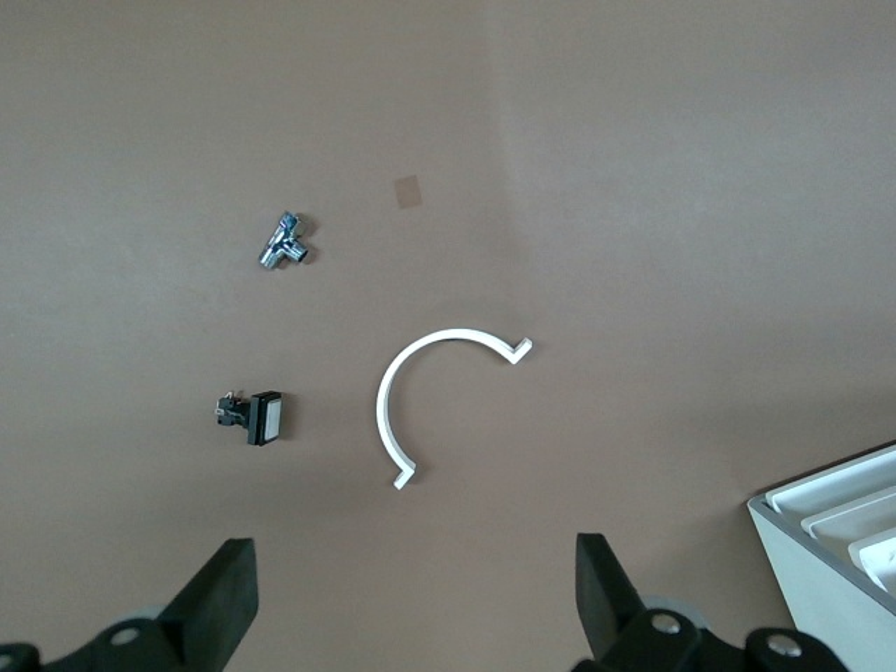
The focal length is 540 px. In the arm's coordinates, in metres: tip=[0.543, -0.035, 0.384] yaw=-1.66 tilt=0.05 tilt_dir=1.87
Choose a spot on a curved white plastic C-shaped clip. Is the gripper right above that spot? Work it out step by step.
Curved white plastic C-shaped clip: pixel (450, 335)
Spot straight below the gripper: (459, 362)
Offset right in the picture ≈ -0.009 m
Offset up in the picture ≈ 0.028 m
Picture right, in the arm's axes = (cos(yaw), sin(yaw)) = (cos(-1.66), sin(-1.66)) = (-0.089, -0.996)
Picture up, in the arm's axes = (-sin(yaw), cos(yaw)) = (0.996, -0.089)
Move = offset right * picture right + offset up * picture up = -0.009 * (-0.089, -0.996) + 0.028 * (0.996, -0.089) = (0.029, 0.006) m
Goal = tip + move = (0.543, -0.035) + (0.029, 0.006) = (0.572, -0.029) m
Distance to move = sqrt(0.029^2 + 0.006^2) = 0.030 m
Lined up (within 0.02 m)? 0.030 >= 0.02, so no
